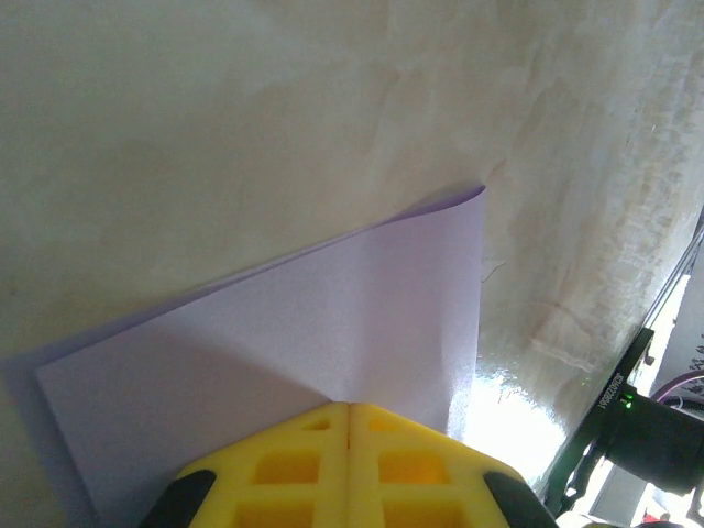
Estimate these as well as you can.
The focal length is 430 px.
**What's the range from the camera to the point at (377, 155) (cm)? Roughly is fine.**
8 cm

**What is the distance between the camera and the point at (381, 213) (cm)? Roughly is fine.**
8 cm

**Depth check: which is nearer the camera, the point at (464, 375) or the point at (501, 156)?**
The point at (501, 156)

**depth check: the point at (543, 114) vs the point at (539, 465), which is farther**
The point at (539, 465)

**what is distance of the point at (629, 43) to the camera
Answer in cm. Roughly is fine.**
15 cm

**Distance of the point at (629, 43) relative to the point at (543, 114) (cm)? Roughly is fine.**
6 cm

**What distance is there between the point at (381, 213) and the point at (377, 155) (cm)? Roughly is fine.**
1 cm

